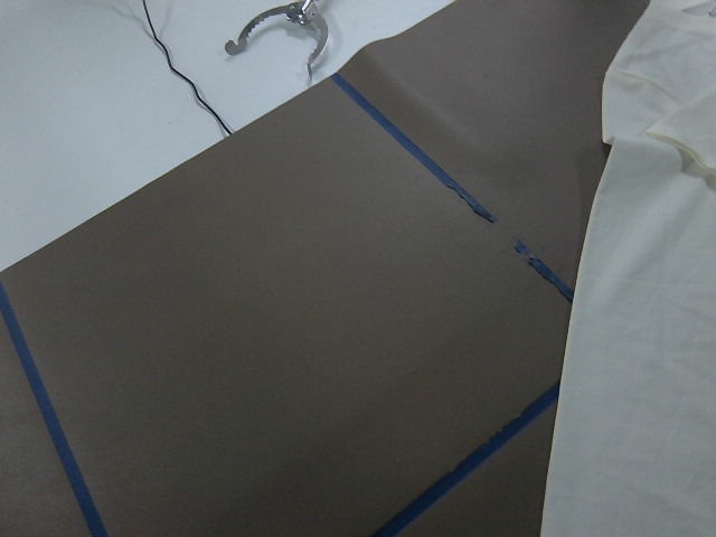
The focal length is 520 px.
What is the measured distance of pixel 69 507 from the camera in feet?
1.305

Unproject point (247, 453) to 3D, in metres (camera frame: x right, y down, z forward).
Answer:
(-0.086, 0.141, 0.403)

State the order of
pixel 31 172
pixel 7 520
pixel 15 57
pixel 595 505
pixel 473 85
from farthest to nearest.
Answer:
pixel 15 57
pixel 31 172
pixel 473 85
pixel 7 520
pixel 595 505

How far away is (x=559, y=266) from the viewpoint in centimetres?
44.8

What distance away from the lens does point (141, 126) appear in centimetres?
71.6

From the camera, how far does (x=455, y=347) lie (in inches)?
16.72

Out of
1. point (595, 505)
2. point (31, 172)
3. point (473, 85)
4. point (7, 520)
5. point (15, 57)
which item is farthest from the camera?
point (15, 57)

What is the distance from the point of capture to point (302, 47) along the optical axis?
2.472 ft

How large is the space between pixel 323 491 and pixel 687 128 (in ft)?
1.534

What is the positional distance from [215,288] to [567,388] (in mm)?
309

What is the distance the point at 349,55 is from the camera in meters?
0.737

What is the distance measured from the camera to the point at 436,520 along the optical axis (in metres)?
0.369

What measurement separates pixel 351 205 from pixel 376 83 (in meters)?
0.160

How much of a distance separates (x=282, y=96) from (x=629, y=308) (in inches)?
20.16

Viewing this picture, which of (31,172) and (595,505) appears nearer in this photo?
(595,505)

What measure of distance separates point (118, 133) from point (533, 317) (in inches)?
23.59

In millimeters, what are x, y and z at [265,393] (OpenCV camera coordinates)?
(-76, 99, 424)

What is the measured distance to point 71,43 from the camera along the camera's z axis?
813 millimetres

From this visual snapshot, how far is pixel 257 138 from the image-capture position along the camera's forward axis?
0.548 metres

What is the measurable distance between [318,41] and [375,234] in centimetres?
39.6

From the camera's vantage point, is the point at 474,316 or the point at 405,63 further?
the point at 405,63

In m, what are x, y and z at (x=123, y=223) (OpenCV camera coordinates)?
(-0.233, -0.048, 0.515)

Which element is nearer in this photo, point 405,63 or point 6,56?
point 405,63
